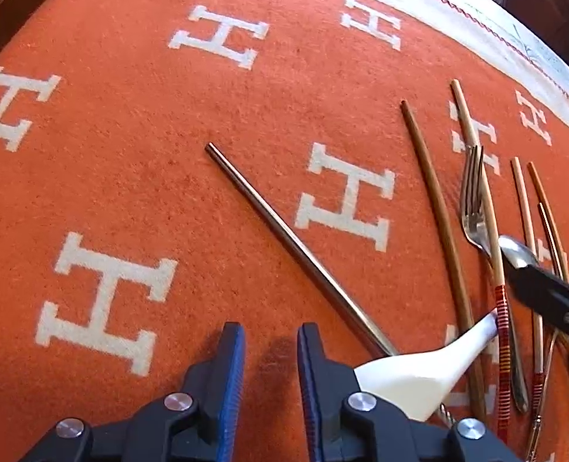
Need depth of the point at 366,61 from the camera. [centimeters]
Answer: roughly 20.2 centimeters
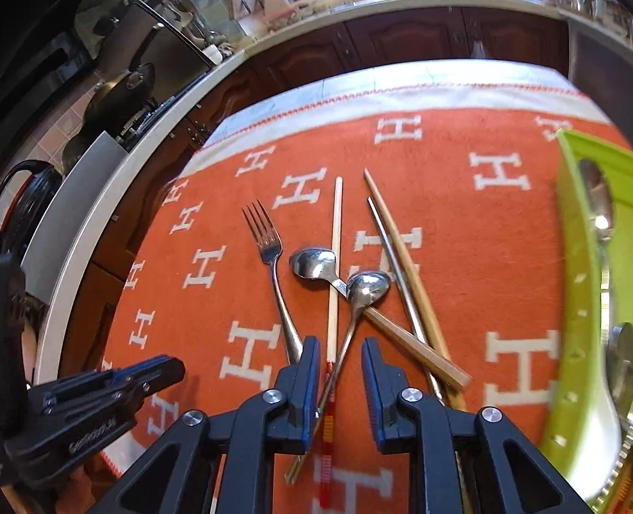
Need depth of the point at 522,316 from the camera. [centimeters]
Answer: roughly 10.9 centimeters
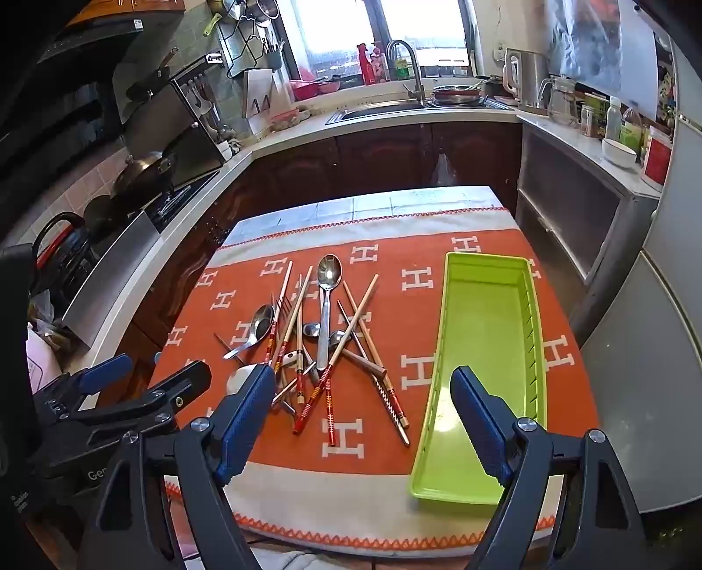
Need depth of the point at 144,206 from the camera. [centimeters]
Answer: roughly 71.0 centimeters
